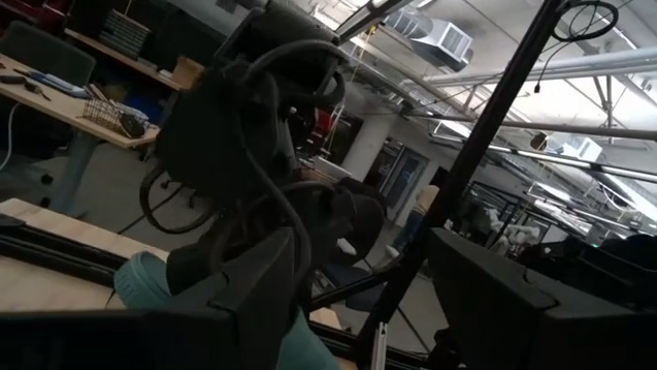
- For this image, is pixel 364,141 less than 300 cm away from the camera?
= no
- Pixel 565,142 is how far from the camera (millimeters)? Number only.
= 4629
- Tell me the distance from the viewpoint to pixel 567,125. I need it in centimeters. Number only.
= 394
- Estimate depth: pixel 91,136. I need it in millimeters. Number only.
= 2023
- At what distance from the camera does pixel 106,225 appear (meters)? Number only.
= 2.37
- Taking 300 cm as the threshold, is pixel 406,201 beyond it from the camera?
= yes
